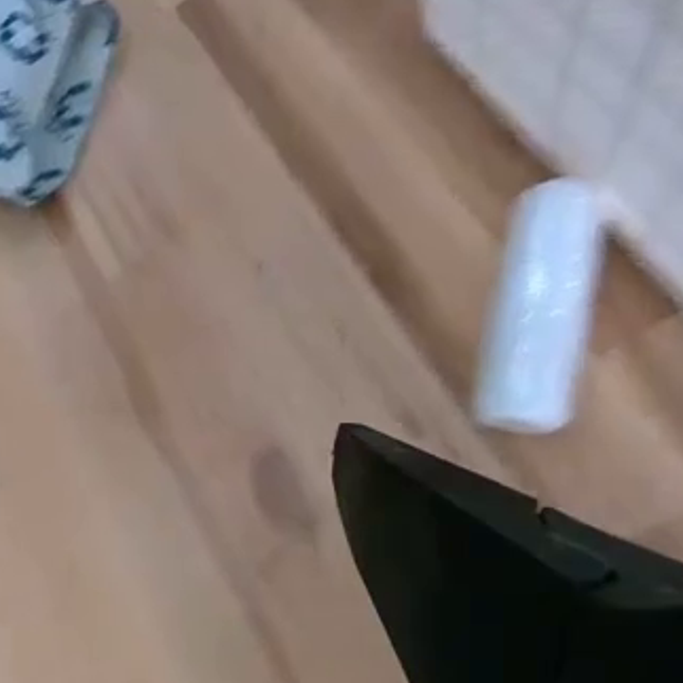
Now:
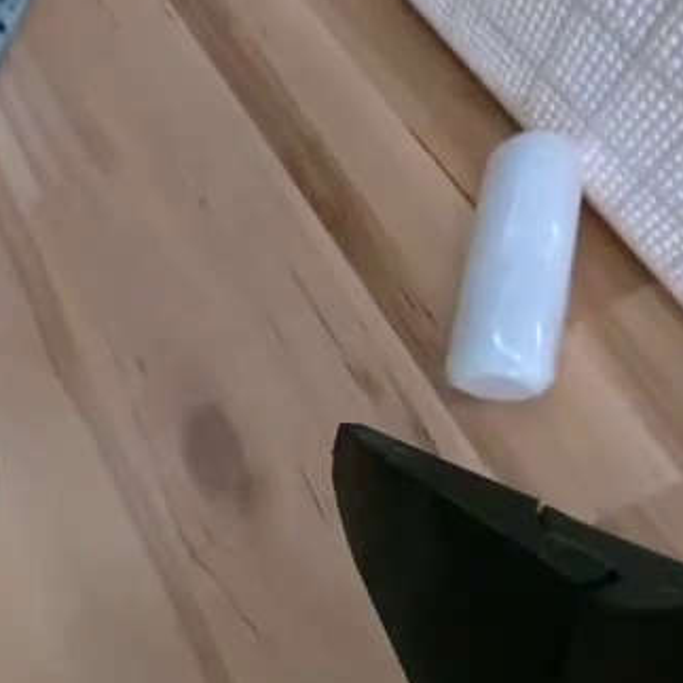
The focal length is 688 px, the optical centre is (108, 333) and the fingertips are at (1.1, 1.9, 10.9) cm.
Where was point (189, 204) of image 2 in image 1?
[248, 268]
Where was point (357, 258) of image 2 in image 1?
[401, 308]
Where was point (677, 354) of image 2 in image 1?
out of view
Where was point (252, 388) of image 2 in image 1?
[309, 432]
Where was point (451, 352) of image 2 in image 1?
[478, 386]
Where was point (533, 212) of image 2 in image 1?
[551, 252]
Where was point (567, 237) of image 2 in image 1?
[586, 274]
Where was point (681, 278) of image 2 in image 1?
out of view
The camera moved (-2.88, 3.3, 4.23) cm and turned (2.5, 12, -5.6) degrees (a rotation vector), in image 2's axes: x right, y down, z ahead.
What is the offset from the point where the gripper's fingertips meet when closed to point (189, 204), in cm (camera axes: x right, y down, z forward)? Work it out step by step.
Match in image 1: (248, 268)
Lens distortion: small
With the camera's turn undone = (248, 268) rotated by (-2.5, -12, 5.6) degrees = (106, 306)
Disparity in y = 306 - 204 = 102 px
Pixels from centre = 306 - 333 = -27 px
Depth = (focal length * move down - pixels from centre * move ahead) / disparity = (688 * 3.3 - (-27) * 4.23) / 102 = (2270.4 - (-114.21)) / 102 = 2384.61 / 102 = 23.4 cm
Right of the camera = (x - centre x) * depth / focal length = (189 - 108) * 23.4 / 688 = 2.8 cm
Down from the camera = (y - centre y) * depth / focal length = (204 - 333) * 23.4 / 688 = -4.4 cm
From the fingertips = (right, down, depth) - fingertips = (2.8, -4.4, 23.4) - (1.1, 1.9, 10.9) = (1.7, -6.3, 12.5) cm
Between the fingers? no
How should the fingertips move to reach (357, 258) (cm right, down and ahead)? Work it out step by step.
Match in image 1: (401, 308)
Lens distortion: small
With the camera's turn undone = (401, 308) rotated by (-2.5, -12, 5.6) degrees = (242, 359)
Disparity in x = 242 - 357 = -115 px
Pixels from centre = 242 - 108 = 134 px
Depth = (focal length * move right - pixels from centre * move ahead) / disparity = (688 * (-2.88) - 134 * 4.23) / (-115) = (-1981.44 - 566.82) / (-115) = -2548.26 / (-115) = 22.2 cm
Right of the camera = (x - centre x) * depth / focal length = (357 - 108) * 22.2 / 688 = 8.0 cm
Down from the camera = (y - centre y) * depth / focal length = (258 - 333) * 22.2 / 688 = -2.4 cm
From the fingertips = (right, down, depth) - fingertips = (8.0, -2.4, 22.2) - (1.1, 1.9, 10.9) = (6.9, -4.3, 11.3) cm
Between the fingers? no
